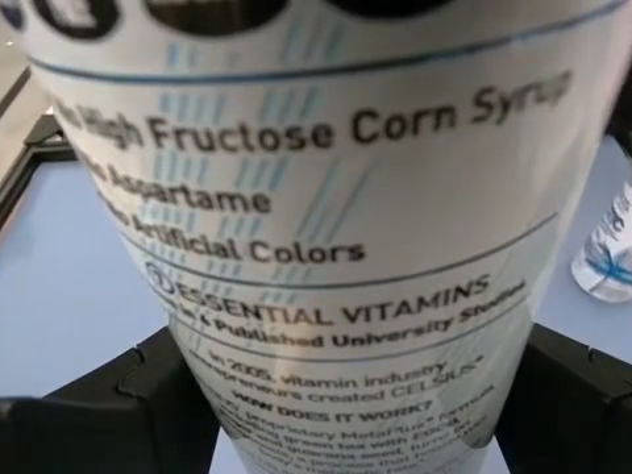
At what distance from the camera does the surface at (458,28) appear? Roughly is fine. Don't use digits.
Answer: three centimetres
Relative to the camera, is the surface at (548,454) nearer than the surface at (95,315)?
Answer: yes
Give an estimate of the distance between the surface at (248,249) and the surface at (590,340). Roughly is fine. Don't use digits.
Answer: forty-four centimetres
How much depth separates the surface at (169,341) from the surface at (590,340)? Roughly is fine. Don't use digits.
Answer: thirty-one centimetres
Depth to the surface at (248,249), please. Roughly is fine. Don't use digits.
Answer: four centimetres
